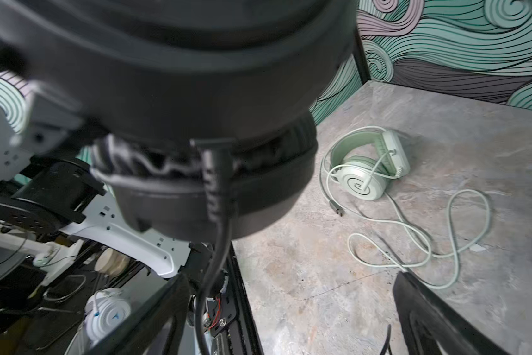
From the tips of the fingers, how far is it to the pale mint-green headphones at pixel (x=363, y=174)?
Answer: My estimate: 378 mm.
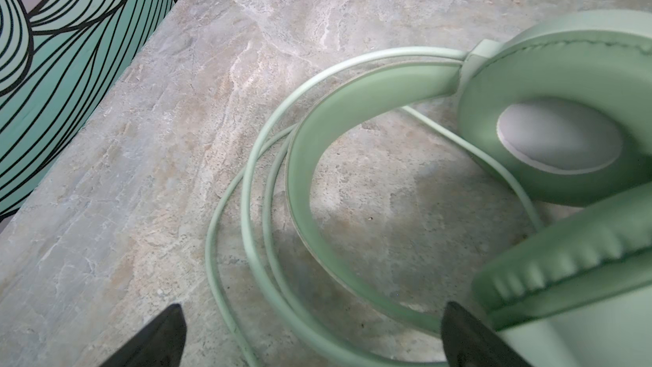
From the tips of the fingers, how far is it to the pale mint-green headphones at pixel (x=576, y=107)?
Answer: My estimate: 147 mm.
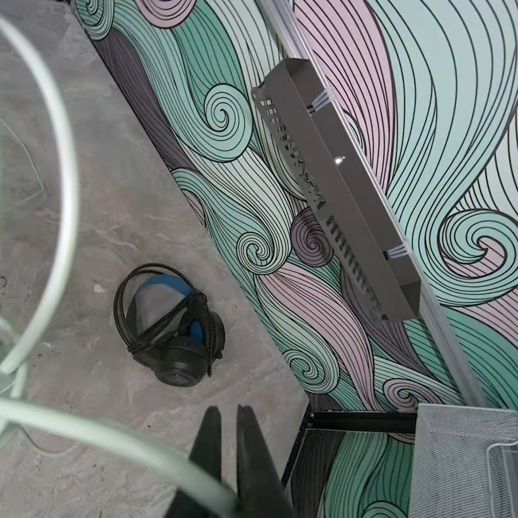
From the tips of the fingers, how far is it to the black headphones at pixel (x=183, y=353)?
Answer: My estimate: 415 mm.
